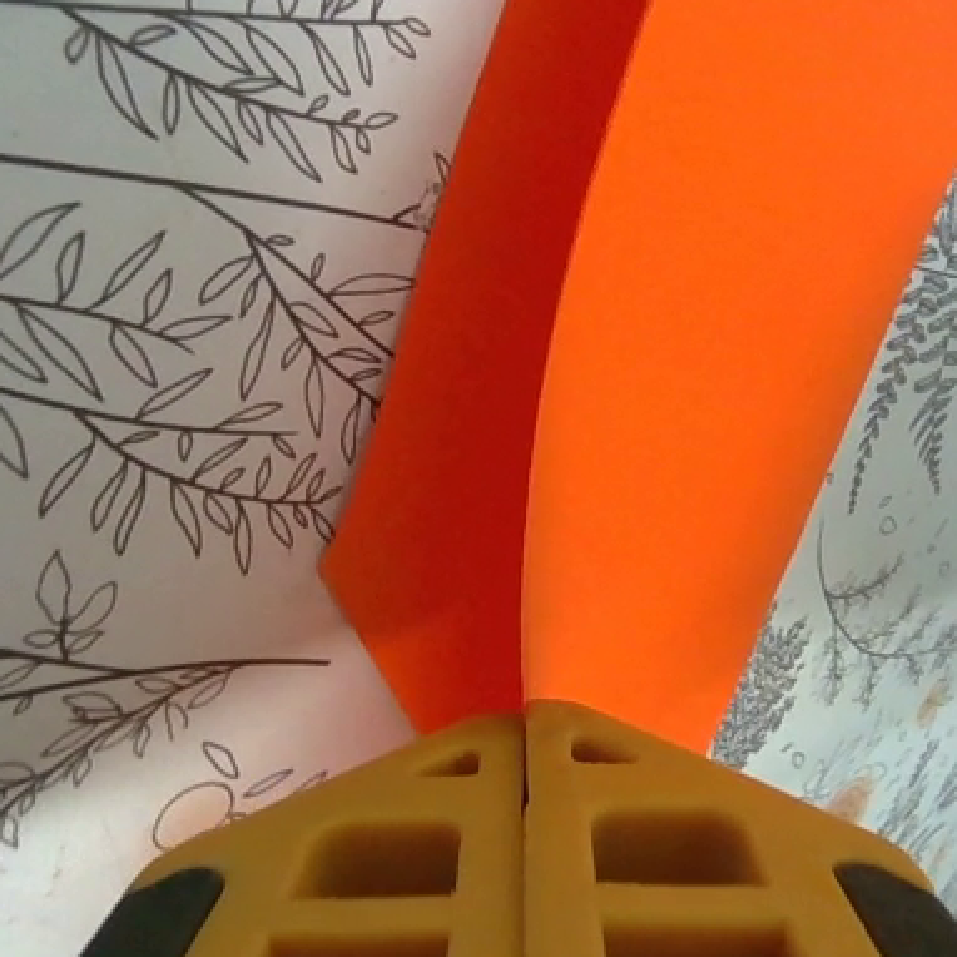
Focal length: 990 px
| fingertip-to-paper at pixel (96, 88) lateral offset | left 3.0 centimetres |
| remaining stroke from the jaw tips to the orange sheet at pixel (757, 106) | 4.2 centimetres |
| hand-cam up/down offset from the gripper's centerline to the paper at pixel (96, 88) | up 6.1 centimetres |
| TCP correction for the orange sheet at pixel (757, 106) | right 2.5 centimetres and up 5.3 centimetres |
